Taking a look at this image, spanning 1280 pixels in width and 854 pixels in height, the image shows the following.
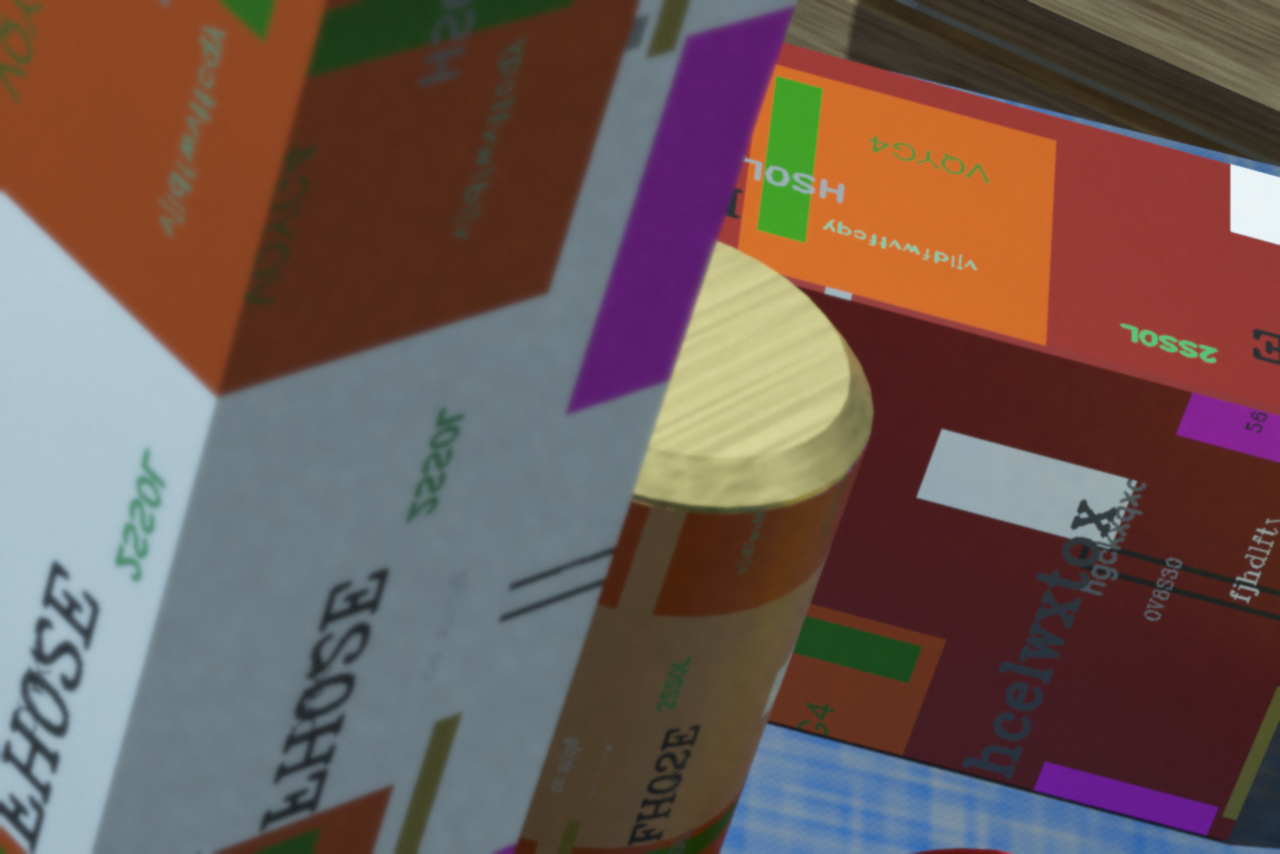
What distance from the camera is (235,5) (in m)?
0.46

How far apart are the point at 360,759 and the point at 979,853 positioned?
9.83 inches

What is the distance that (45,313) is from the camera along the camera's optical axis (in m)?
0.48

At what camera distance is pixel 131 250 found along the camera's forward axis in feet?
1.55

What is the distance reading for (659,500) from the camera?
666mm

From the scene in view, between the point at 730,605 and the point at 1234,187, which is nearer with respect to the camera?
the point at 730,605

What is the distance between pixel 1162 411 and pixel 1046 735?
60 millimetres

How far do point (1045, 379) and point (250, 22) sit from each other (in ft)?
1.21

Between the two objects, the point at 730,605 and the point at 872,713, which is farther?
the point at 872,713

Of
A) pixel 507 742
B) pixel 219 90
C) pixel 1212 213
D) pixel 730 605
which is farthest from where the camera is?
pixel 1212 213

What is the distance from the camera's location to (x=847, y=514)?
0.83 meters

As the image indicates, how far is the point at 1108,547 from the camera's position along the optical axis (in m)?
0.83

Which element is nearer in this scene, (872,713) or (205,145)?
(205,145)

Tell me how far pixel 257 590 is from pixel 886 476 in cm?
33.9

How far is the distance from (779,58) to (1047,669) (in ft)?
0.32

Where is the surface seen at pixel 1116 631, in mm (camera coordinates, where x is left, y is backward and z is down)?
(-68, -835, 29)

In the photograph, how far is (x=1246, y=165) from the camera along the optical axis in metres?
1.01

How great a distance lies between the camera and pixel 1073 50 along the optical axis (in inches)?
73.42

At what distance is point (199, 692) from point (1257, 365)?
1.142 ft

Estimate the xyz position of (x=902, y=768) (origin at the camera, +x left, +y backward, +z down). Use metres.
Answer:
(-0.038, -0.851, 0.050)

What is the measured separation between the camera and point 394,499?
0.50 meters

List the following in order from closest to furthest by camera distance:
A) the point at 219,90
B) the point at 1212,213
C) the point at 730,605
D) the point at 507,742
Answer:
the point at 219,90
the point at 507,742
the point at 730,605
the point at 1212,213

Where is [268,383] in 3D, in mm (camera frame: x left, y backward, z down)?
(30, -473, -4)
